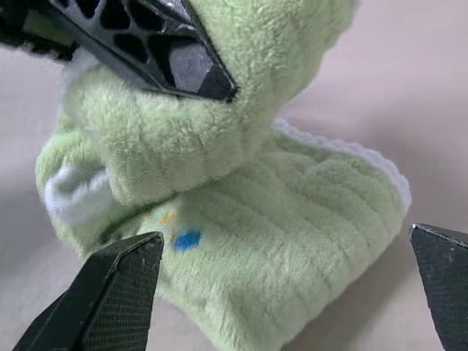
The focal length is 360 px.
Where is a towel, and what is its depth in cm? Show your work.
Pixel: (273, 214)
Opposite edges: (58, 234), (360, 146)
Apparent span = √((360 - 58)² + (234 - 146)²) = 315 px
Physical span ≈ 13.9 cm
Distance = focal length · physical span / apparent span = 360 · 13.9 / 315 = 15.9 cm
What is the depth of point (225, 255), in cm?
14.0
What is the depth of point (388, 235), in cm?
15.0
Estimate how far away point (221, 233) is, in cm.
14.5
